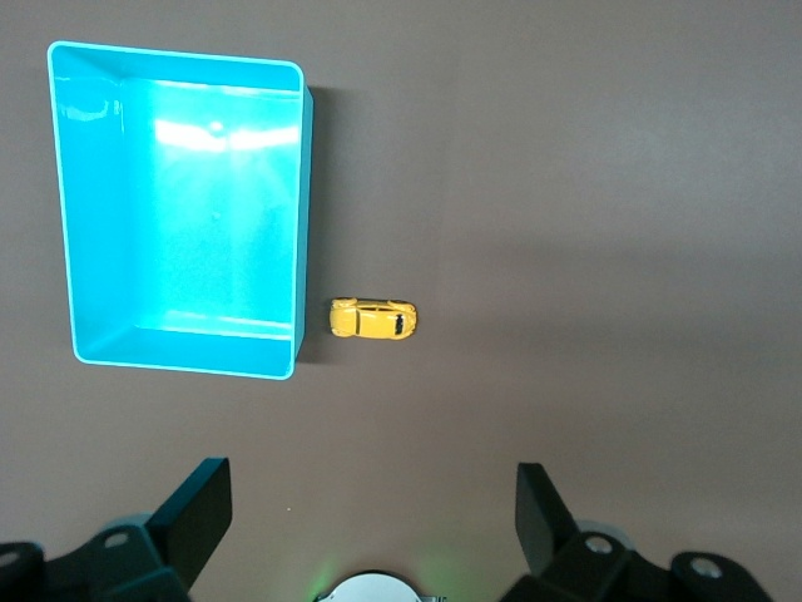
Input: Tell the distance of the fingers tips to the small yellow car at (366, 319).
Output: around 16.7 inches
